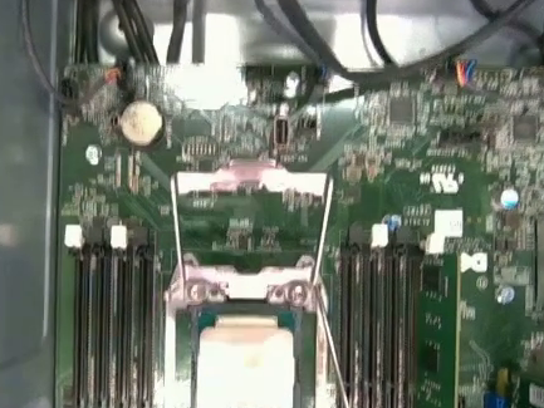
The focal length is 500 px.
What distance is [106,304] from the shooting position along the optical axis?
0.732ft

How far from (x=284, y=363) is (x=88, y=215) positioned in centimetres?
11.5

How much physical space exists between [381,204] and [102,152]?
0.441ft

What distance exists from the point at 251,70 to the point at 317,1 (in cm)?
5.5

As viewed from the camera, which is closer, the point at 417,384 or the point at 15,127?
the point at 15,127

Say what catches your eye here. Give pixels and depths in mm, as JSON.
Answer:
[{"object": "cpu cover", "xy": [251, 177], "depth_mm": 236}]

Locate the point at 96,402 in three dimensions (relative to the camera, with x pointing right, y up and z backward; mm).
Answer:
(-82, -92, -219)

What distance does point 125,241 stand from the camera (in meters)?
0.214

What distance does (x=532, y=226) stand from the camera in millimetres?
246

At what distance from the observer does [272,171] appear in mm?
233

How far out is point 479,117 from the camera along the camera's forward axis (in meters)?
0.248

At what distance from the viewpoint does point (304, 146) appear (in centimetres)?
24.2

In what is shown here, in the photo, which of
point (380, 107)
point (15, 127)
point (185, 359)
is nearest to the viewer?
point (15, 127)

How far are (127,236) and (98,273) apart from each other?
0.025m

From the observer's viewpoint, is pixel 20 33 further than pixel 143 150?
No

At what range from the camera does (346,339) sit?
0.232 meters

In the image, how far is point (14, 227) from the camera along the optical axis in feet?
0.619

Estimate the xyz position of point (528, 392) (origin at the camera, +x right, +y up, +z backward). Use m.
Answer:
(0.106, -0.078, -0.211)
